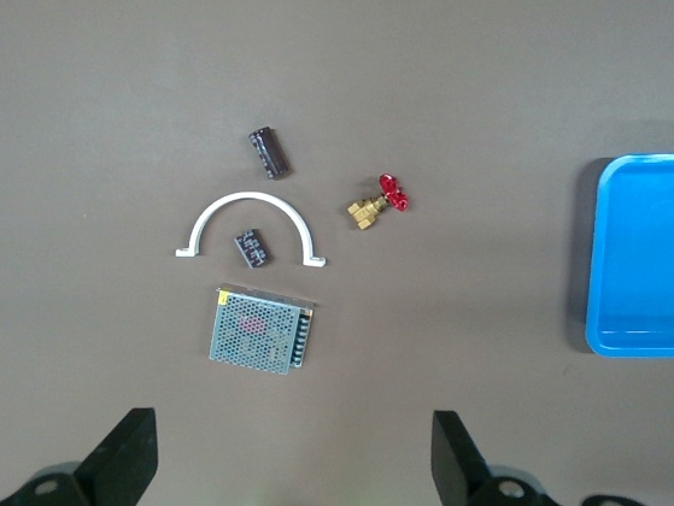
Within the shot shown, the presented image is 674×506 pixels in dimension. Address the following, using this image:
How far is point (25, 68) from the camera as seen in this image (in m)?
0.606

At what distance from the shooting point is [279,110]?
1.999ft

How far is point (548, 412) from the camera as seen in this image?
67.0cm

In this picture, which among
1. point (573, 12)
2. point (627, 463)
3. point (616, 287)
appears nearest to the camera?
point (573, 12)

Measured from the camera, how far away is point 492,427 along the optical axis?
67.5 cm

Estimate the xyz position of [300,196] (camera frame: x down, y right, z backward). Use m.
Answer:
(-0.075, -0.049, -0.627)

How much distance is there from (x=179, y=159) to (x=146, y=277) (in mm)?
172

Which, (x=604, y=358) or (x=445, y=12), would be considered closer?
(x=445, y=12)

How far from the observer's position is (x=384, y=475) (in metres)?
0.691

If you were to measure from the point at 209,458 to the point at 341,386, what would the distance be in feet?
0.768

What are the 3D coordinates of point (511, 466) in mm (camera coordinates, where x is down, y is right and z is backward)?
(314, 256, -685)

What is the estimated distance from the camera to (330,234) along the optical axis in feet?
2.082

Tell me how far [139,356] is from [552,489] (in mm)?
640

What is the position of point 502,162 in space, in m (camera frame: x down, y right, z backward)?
(-0.118, 0.214, -0.613)

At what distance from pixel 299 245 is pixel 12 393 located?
1.619 ft

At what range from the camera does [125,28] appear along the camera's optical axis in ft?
1.954

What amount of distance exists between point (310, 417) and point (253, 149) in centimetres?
38.9

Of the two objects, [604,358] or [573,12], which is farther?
[604,358]

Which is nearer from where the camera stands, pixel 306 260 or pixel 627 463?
pixel 306 260

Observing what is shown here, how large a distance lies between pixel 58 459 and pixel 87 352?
0.615ft

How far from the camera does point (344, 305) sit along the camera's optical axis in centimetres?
65.0

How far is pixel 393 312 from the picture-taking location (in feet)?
2.132

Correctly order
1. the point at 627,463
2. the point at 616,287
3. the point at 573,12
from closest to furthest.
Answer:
the point at 573,12
the point at 616,287
the point at 627,463
